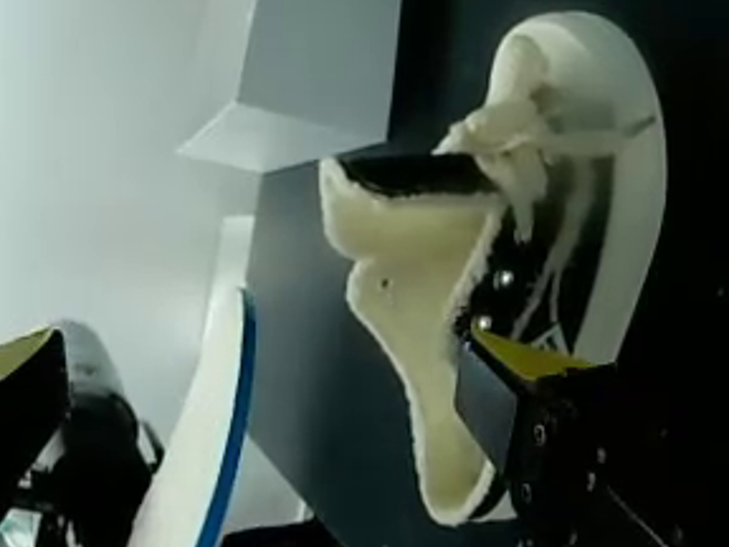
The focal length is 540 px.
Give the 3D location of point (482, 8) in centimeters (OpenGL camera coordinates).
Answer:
(9.3, 18.7, -35.2)

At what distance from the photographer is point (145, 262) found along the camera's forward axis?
1549 millimetres

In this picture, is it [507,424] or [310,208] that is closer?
[507,424]

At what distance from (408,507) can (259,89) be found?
0.343 m

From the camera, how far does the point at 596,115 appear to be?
202 millimetres

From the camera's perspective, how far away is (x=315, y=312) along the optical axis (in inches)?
21.96

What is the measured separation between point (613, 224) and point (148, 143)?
1.552m

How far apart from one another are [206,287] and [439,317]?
1480 mm

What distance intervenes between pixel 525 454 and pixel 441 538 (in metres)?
0.273

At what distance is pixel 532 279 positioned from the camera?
206 mm

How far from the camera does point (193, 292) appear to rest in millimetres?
1628

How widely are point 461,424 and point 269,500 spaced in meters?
1.817

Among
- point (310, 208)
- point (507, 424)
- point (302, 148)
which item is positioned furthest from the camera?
point (310, 208)

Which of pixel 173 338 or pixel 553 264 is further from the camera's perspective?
pixel 173 338

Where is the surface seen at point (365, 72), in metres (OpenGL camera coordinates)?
(0.004, 0.176, -0.450)

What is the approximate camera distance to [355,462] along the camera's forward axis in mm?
436

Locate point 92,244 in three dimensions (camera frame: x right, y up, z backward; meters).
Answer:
(-0.816, 0.064, -1.472)

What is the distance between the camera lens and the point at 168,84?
1.508 metres

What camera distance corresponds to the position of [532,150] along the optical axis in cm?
20.2

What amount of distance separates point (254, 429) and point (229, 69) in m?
0.515

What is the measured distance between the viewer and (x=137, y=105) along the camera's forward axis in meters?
1.475

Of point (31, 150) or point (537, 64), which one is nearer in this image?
point (537, 64)

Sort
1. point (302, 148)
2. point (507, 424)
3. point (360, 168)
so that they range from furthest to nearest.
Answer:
point (302, 148) → point (360, 168) → point (507, 424)
